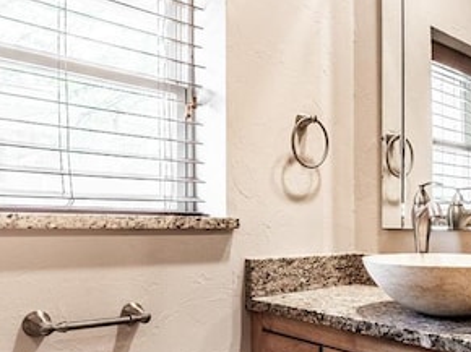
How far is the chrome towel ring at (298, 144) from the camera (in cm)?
141.0
